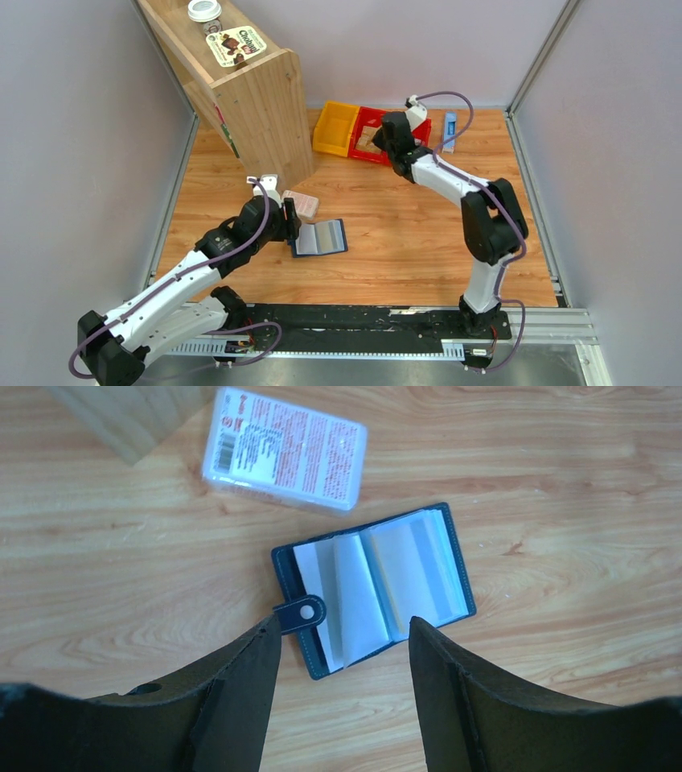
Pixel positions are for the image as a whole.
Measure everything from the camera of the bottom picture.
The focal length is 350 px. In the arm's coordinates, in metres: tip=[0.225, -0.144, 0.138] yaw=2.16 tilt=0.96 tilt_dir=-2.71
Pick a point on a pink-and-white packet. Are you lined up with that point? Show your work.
Pink-and-white packet: at (286, 450)
Where the gripper would land, going straight down: (314, 615)
Gap right in the picture ≈ -0.021 m
Gap up in the picture ≈ 0.116 m
Picture right, in the arm's axes = (cos(yaw), sin(yaw)) = (cos(2.16), sin(2.16)) = (-0.556, 0.831)
Picture up, in the arm's axes = (-sin(yaw), cos(yaw)) = (-0.831, -0.556)
Move = gap right * picture right + gap up * picture up = -0.021 * (-0.556, 0.831) + 0.116 * (-0.831, -0.556) = (-0.085, -0.082) m
Target = tip + move = (0.225, -0.144) + (-0.085, -0.082) = (0.140, -0.226) m
Distance to move = sqrt((-0.085)^2 + (-0.082)^2) = 0.118 m
Lined up (within 0.02 m)? 0.118 >= 0.02, so no
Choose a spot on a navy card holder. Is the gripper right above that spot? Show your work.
Navy card holder: at (378, 588)
Where the gripper would land, going straight down: (314, 615)
Gap right in the picture ≈ 0.056 m
Gap up in the picture ≈ 0.020 m
Picture right, in the arm's axes = (cos(yaw), sin(yaw)) = (cos(2.16), sin(2.16)) = (-0.556, 0.831)
Picture up, in the arm's axes = (-sin(yaw), cos(yaw)) = (-0.831, -0.556)
Move = gap right * picture right + gap up * picture up = 0.056 * (-0.556, 0.831) + 0.020 * (-0.831, -0.556) = (-0.048, 0.035) m
Target = tip + move = (0.225, -0.144) + (-0.048, 0.035) = (0.177, -0.109) m
Distance to move = sqrt((-0.048)^2 + 0.035^2) = 0.059 m
Lined up (within 0.02 m)? 0.059 >= 0.02, so no
